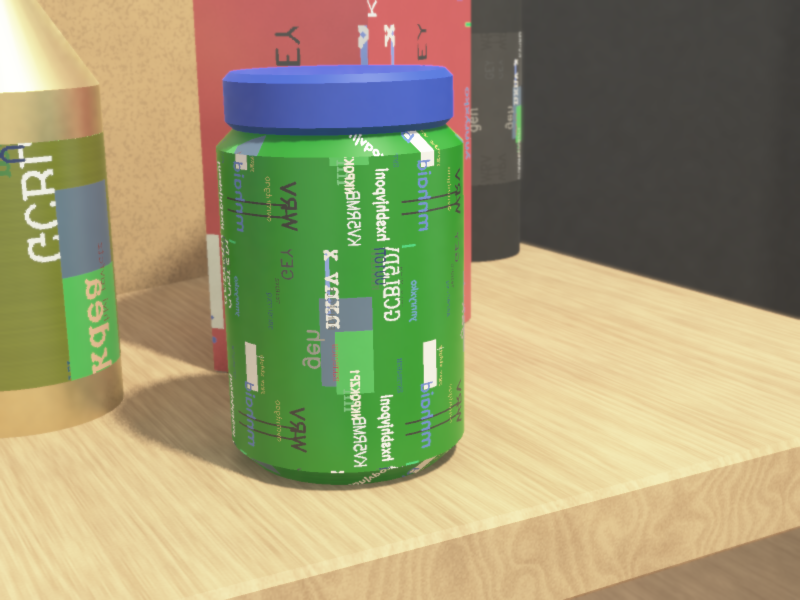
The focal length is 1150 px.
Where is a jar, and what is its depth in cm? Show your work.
Position in the image: (343, 269)
Endpoints: (223, 275), (463, 274)
Size in pixels = √((463 - 223)² + (275 - 274)²) = 240 px
Real size ≈ 6.5 cm
Depth = focal length · real size / size in pixels = 1150 · 6.5 / 240 = 31.1 cm
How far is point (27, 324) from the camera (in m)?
0.345
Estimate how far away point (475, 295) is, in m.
0.521
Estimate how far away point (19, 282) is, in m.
0.342
